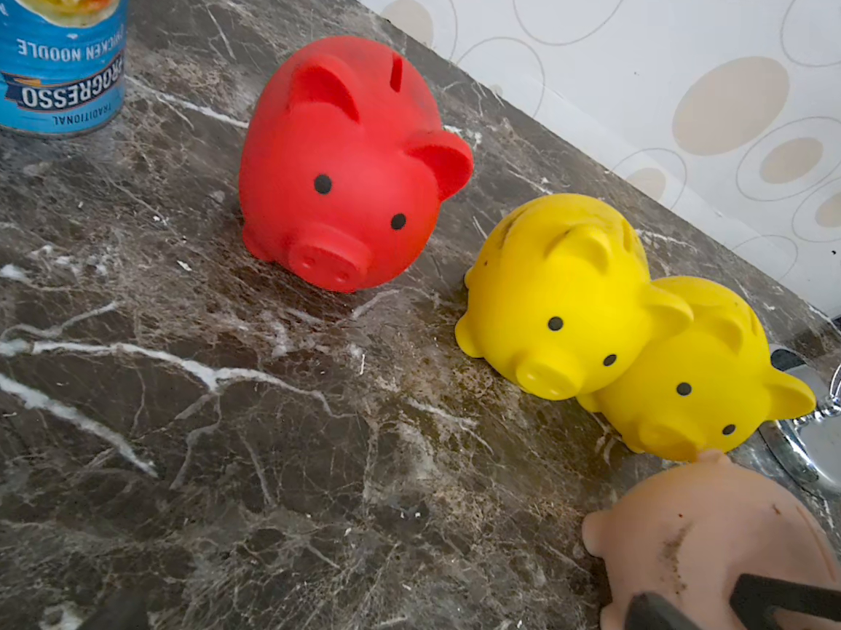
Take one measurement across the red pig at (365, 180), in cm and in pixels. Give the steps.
Actual span ≈ 9.3 cm
Endpoints: (255, 108), (434, 225)
Apparent span = √((434 − 255)² + (225 − 108)²) = 214 px
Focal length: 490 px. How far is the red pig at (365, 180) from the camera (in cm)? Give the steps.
Distance from the camera = focal length × actual span / apparent span = 490 × 9.3 / 214 = 21.3 cm
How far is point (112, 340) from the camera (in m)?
0.22
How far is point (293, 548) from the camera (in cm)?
21.5
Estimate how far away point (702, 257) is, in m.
0.56
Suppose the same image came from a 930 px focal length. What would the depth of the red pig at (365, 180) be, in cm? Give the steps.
Distance from the camera = focal length × actual span / apparent span = 930 × 9.3 / 214 = 40.4 cm
